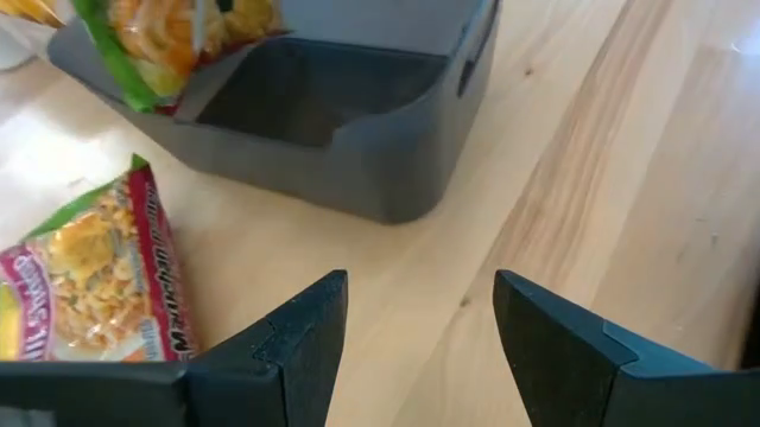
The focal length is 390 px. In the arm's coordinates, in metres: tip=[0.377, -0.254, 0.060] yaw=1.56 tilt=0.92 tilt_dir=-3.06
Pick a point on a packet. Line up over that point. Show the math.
Packet: pixel (93, 307)
Going straight down, the gripper lands at: (426, 345)
Gap right in the picture ≈ -0.136 m
Gap up in the picture ≈ 0.011 m
Picture right, in the arm's axes = (cos(yaw), sin(yaw)) = (cos(1.56), sin(1.56)) = (0.011, 1.000)
Picture up, in the arm's axes = (-sin(yaw), cos(yaw)) = (-1.000, 0.011)
Move = gap right × picture right + gap up × picture up = -0.136 × (0.011, 1.000) + 0.011 × (-1.000, 0.011) = (-0.012, -0.136) m
Target = tip + move = (0.377, -0.254) + (-0.012, -0.136) = (0.365, -0.390) m
Distance to move = √((-0.012)² + (-0.136)²) = 0.137 m
Lined up before the move (within 0.02 m)? 0.137 ≥ 0.02, so no
